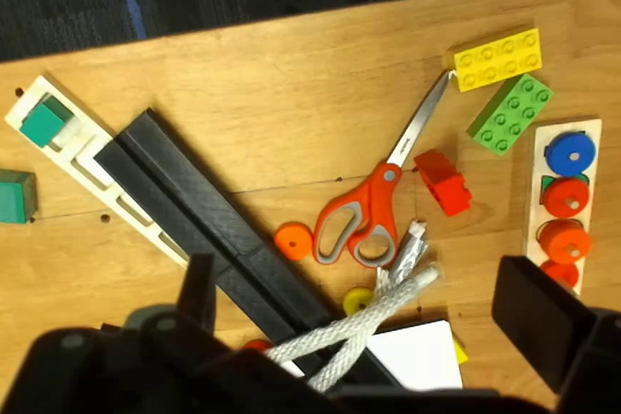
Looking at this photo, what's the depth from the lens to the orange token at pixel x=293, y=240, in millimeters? 492 millimeters
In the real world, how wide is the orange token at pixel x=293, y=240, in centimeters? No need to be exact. 4 centimeters
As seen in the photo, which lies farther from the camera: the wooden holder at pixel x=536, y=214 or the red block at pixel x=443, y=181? the wooden holder
